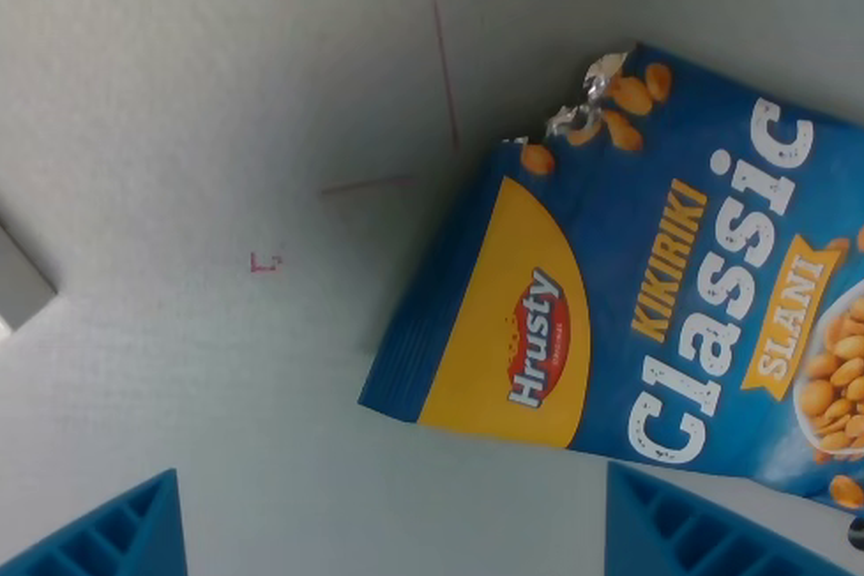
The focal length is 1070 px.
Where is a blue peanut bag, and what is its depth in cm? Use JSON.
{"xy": [693, 281], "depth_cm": 30.3}
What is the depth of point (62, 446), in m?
0.348
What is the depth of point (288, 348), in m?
0.336
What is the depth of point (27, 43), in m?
0.297
